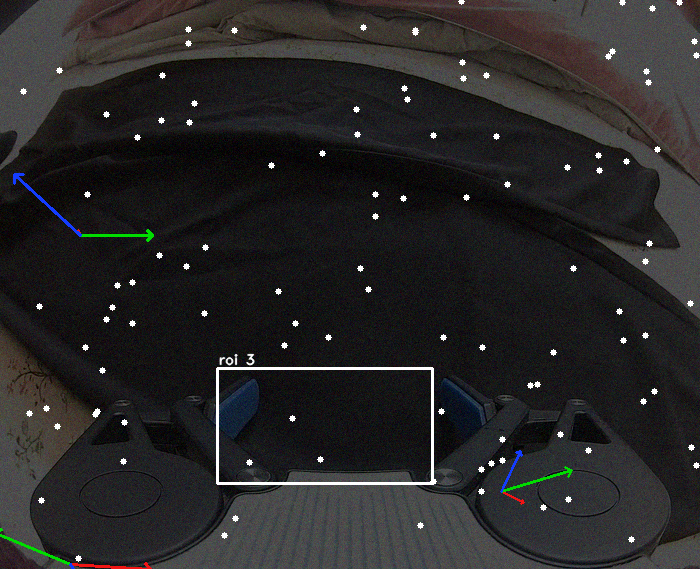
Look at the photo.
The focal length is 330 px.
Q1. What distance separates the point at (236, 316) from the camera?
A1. 16.1 centimeters

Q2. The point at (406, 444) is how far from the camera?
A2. 13.7 centimeters

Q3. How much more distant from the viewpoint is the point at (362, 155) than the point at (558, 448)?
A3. 15.7 centimeters

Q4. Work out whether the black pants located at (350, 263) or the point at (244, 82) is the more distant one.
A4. the point at (244, 82)

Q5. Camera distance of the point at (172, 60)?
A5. 38.6 centimeters

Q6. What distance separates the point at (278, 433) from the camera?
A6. 13.6 centimeters

